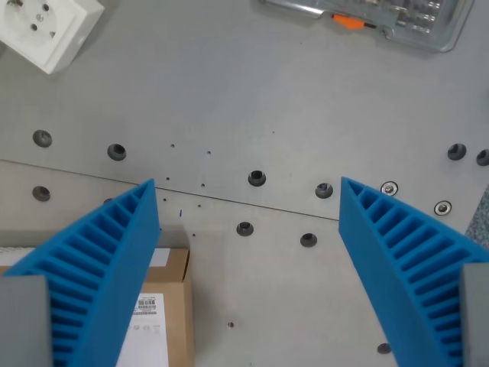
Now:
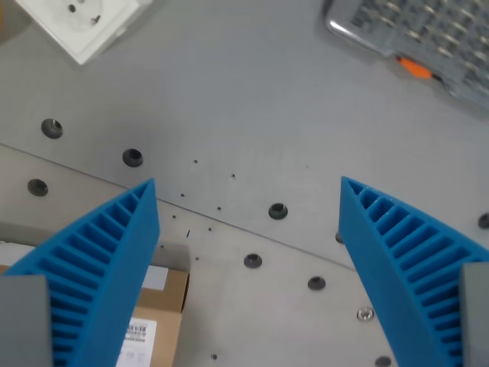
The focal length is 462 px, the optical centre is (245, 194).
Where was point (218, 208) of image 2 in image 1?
[202, 185]
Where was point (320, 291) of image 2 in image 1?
[313, 247]
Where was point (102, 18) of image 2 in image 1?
[58, 31]
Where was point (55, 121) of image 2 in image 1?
[44, 132]
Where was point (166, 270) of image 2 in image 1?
[167, 250]
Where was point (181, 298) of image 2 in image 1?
[182, 270]
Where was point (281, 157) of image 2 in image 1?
[248, 128]
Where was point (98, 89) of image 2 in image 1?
[73, 95]
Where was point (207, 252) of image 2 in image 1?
[202, 227]
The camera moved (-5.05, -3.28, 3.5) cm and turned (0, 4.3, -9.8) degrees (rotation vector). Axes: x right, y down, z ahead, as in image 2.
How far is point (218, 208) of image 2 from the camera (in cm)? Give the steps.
Same point in image 1: (202, 185)
Lens distortion: small
Corrected for the turn = (202, 185) rotated by (0, -4.3, 9.8) degrees = (169, 175)
Parallax in x = 169 − 218 = -49 px
Pixels from centre = 169 − 245 = -76 px
Depth = (focal length × move right − pixels from centre × move ahead) ÷ parallax = (462 × (-5.05) − (-76) × 3.5) ÷ (-49) = (-2333.1 − (-266)) ÷ (-49) = -2067.1 ÷ (-49) = 42.2 cm
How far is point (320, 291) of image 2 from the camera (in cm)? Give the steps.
Same point in image 1: (313, 247)
Lens distortion: small
Corrected for the turn = (313, 247) rotated by (0, -4.3, 9.8) degrees = (268, 254)
Parallax in x = 268 − 320 = -52 px
Pixels from centre = 268 − 245 = 23 px
Depth = (focal length × move right − pixels from centre × move ahead) ÷ parallax = (462 × (-5.05) − 23 × 3.5) ÷ (-52) = (-2333.1 − 80.5) ÷ (-52) = -2413.6 ÷ (-52) = 46.4 cm
